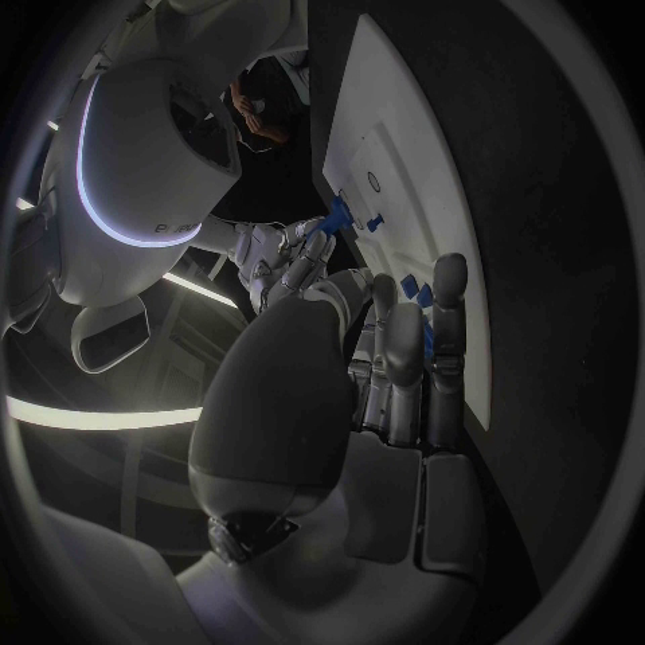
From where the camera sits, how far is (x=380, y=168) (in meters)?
0.131

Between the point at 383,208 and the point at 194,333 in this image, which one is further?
the point at 194,333

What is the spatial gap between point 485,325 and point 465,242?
0.197ft

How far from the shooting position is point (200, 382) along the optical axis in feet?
7.478

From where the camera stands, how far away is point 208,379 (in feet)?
7.915

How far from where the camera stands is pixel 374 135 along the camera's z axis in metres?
0.106

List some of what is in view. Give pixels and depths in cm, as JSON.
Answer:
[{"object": "board", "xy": [430, 161], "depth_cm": 8.6}]

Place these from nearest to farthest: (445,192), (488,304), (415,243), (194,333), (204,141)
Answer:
1. (445,192)
2. (488,304)
3. (415,243)
4. (204,141)
5. (194,333)

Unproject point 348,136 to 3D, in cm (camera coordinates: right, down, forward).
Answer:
(2.6, -16.0, 15.6)

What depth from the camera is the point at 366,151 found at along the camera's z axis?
0.133m

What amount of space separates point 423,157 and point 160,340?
9.492 feet

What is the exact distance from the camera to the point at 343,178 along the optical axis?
0.259 meters

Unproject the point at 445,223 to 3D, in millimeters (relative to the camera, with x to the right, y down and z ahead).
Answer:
(86, -57, 107)

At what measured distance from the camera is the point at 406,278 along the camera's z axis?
0.676 feet

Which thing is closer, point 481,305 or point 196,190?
point 481,305

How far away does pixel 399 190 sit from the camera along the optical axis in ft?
0.411

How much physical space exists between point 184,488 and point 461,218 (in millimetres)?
2358

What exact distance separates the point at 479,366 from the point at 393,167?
174 millimetres
